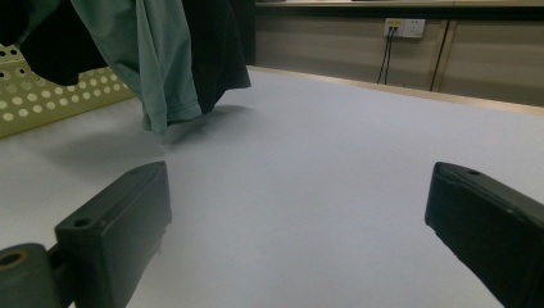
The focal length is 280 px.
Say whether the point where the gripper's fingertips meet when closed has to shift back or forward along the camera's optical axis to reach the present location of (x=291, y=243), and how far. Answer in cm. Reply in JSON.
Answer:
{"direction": "forward", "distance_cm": 7.4}

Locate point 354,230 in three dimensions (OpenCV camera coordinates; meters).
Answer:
(0.058, 0.053, 0.193)

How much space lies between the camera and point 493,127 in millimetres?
307

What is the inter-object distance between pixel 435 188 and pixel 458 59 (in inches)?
58.06

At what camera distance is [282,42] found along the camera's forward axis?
166.4cm

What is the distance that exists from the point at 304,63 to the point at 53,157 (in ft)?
4.984

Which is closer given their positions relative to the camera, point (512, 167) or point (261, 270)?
point (261, 270)

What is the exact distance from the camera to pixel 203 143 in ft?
1.022

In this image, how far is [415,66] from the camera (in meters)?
1.349

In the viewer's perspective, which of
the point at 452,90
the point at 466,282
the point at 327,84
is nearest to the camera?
the point at 466,282

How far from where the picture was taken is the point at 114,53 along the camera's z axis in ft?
0.765

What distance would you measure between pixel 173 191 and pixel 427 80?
1449mm

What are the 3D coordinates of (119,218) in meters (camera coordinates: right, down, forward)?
(-0.035, 0.015, 0.063)

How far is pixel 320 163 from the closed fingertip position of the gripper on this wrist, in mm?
157

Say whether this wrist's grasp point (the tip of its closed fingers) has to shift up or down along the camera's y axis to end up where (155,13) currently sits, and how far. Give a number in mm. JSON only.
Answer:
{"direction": "up", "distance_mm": 119}

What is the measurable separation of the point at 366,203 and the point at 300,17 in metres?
1.523

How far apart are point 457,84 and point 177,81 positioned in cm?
143.8

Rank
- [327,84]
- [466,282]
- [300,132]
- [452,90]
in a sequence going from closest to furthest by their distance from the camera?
[466,282] → [300,132] → [327,84] → [452,90]

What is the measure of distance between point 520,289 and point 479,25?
147.8 cm

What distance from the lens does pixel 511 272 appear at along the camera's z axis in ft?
0.219

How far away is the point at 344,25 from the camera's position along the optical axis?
143.0cm

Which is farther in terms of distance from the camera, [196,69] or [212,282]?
[196,69]

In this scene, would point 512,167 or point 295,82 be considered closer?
point 512,167

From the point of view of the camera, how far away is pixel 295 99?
413 mm

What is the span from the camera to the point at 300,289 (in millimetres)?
158

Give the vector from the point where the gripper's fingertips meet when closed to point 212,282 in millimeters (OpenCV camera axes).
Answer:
(-44, 70, 51)

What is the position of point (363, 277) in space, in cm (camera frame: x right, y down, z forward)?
(5.4, 7.2, 16.2)
